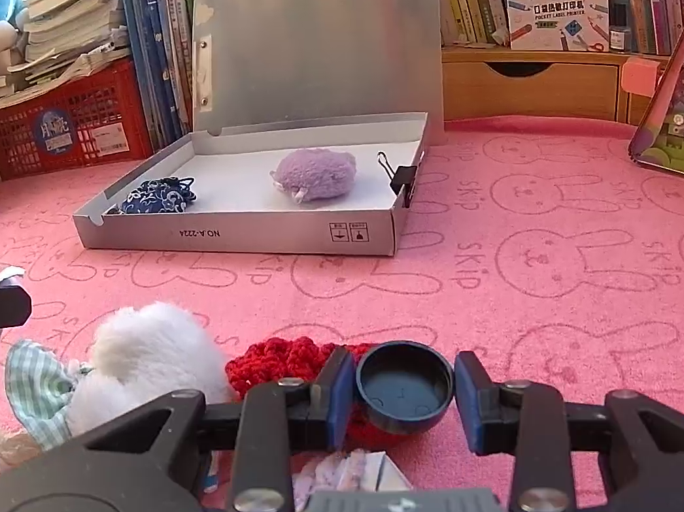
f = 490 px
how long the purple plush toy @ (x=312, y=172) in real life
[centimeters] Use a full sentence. In real life, the purple plush toy @ (x=312, y=172) is about 7.0 centimeters long.
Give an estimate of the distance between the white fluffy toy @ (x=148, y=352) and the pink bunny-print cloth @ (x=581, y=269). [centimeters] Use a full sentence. The 3D distance between the white fluffy toy @ (x=148, y=352) and the pink bunny-print cloth @ (x=581, y=269) comes to 25.4 centimeters.
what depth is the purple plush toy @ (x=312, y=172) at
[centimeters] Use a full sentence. The z-distance from the camera to the purple plush toy @ (x=312, y=172) is 39.1 centimeters.
